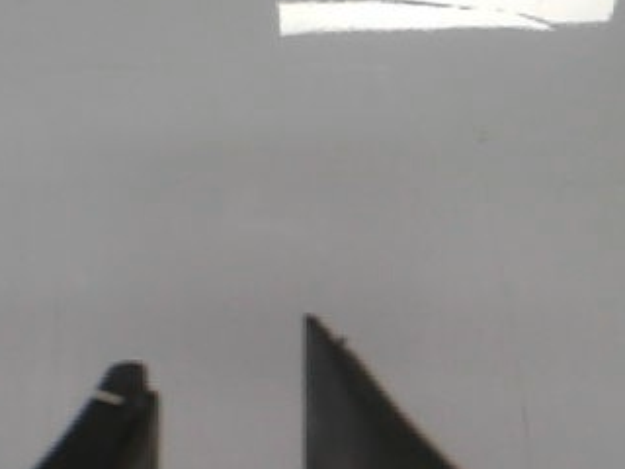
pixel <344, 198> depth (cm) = 39.4
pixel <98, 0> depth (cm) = 39.2
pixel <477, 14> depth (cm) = 38.2
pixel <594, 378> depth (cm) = 39.3
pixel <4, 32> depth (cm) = 39.6
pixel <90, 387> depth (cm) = 41.0
